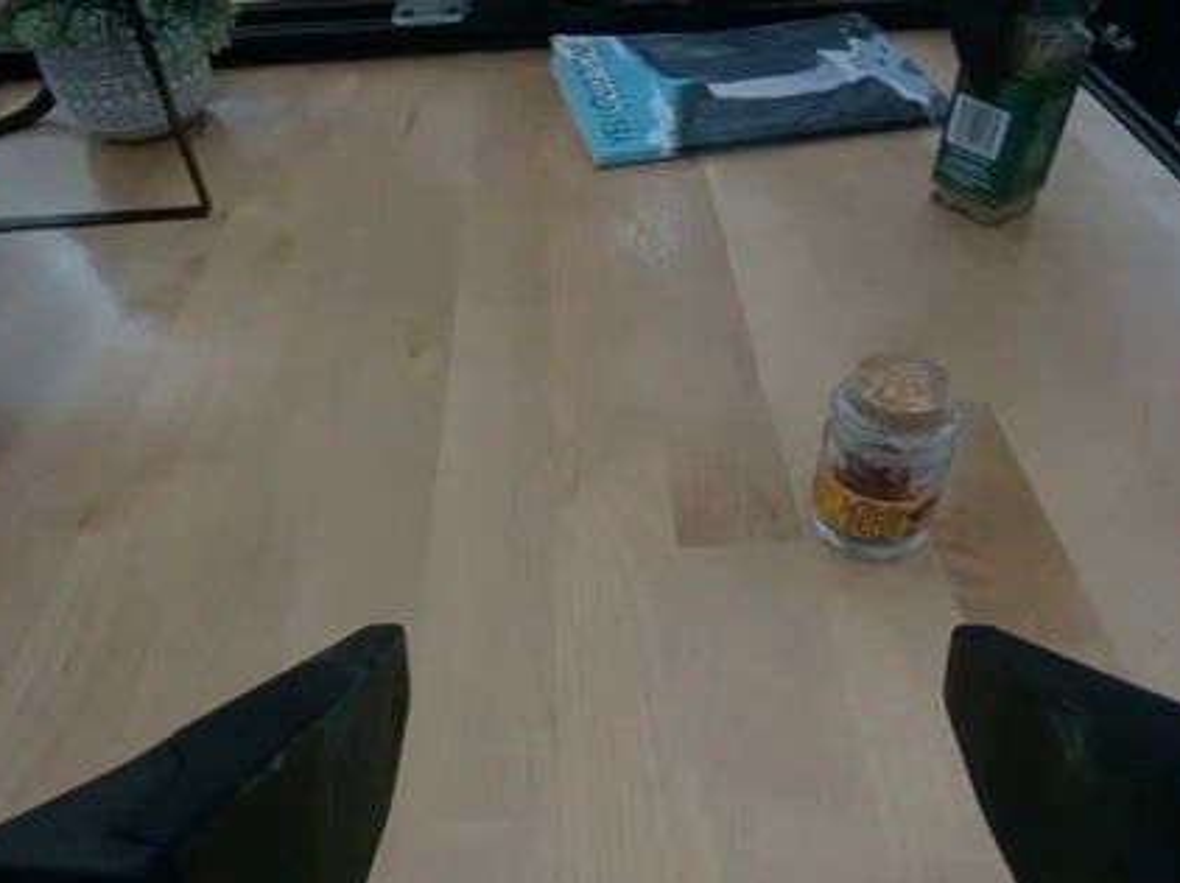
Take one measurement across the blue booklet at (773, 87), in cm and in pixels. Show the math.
Real size ≈ 21.6 cm
Opposite edges: (565, 102), (922, 77)
Size in pixels = √((922 - 565)² + (102 - 77)²) = 358 px
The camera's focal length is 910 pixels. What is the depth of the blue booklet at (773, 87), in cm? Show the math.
Distance = focal length × real size / size in pixels = 910 × 21.6 / 358 = 54.9 cm
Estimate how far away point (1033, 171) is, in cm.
43.4
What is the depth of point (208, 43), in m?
0.525
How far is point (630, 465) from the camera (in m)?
0.330
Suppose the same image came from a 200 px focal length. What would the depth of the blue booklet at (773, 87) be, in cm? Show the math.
Distance = focal length × real size / size in pixels = 200 × 21.6 / 358 = 12.1 cm
